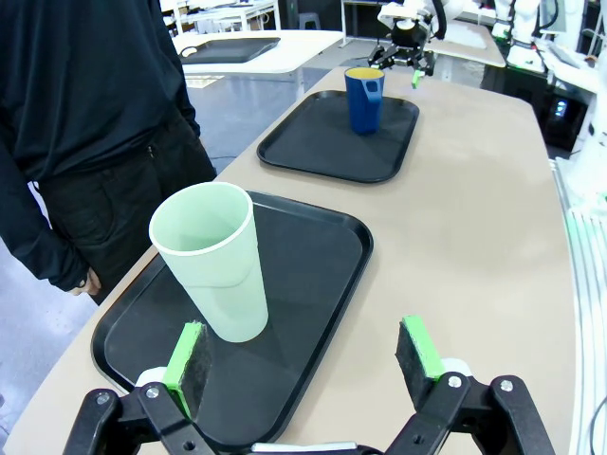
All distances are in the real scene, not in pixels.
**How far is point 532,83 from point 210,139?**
88.6 inches

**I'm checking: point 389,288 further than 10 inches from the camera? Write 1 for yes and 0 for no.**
1

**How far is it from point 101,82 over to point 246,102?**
108.4 inches

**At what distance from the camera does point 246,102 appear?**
117.5 inches

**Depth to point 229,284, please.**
11.0 inches

